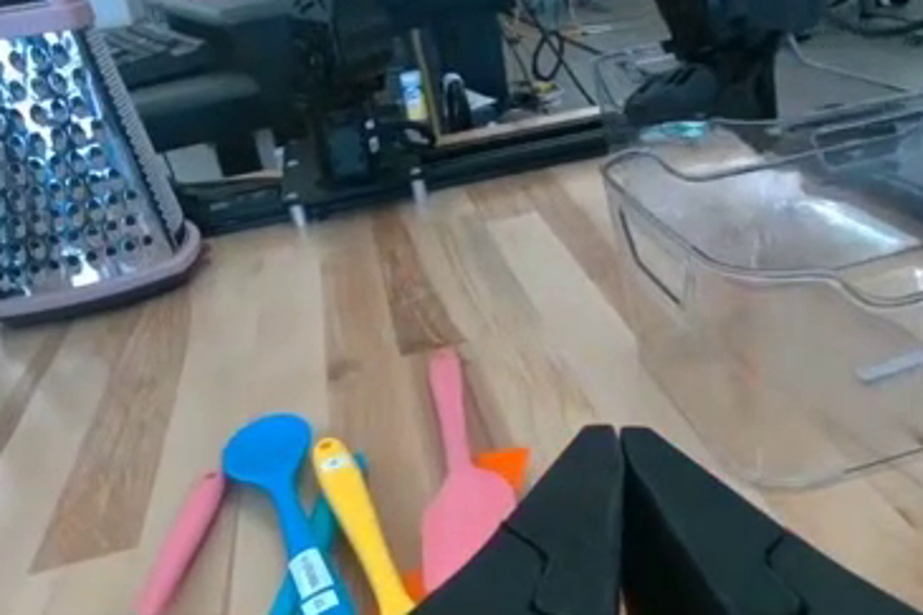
Prompt: Which direction, left or right, do you sweep the handle near (342,482) to get it closer to the gripper, as the camera sees it?
Response: right

Prompt: To get farther from the handle near (342,482), which way should the gripper slide sideways in the camera's view, right or left?
Response: right

